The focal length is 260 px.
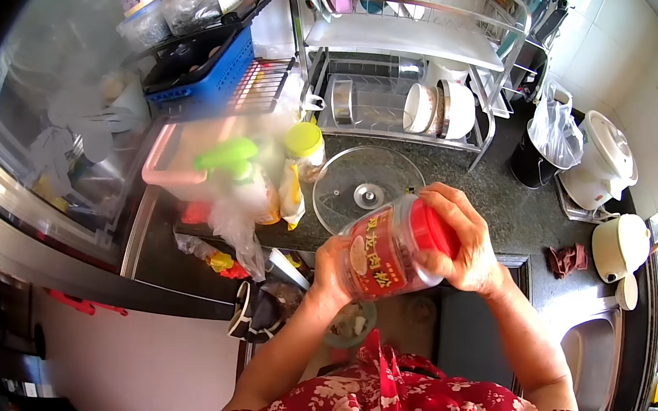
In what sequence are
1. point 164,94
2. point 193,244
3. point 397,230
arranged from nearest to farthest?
1. point 397,230
2. point 164,94
3. point 193,244

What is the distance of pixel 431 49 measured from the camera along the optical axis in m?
0.387

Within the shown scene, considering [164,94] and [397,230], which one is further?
[164,94]

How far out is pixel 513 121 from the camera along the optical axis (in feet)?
1.920

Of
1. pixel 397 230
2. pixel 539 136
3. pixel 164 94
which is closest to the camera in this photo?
pixel 397 230

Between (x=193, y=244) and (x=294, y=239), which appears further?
(x=193, y=244)

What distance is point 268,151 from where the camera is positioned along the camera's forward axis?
0.489 meters

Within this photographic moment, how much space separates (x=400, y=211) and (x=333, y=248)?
10.9 cm

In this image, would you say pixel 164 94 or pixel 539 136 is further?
pixel 539 136

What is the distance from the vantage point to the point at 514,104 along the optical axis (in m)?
0.580

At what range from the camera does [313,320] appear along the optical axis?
1.039 ft

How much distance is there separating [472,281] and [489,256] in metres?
0.033

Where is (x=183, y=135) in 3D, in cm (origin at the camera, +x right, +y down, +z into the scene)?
(-33.6, -16.6, 50.5)

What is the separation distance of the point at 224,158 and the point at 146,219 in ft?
0.996

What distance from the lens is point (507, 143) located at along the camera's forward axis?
1.930 ft

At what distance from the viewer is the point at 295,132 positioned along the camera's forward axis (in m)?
0.463

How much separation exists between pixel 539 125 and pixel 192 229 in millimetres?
850

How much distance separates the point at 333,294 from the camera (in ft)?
1.122

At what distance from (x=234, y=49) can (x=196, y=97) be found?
13.0 cm

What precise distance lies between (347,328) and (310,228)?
62.7 cm

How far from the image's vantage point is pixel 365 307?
949 mm

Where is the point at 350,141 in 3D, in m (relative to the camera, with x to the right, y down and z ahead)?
(0.050, -0.158, 0.615)

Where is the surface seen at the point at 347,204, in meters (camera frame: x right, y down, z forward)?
(0.040, -0.002, 0.545)
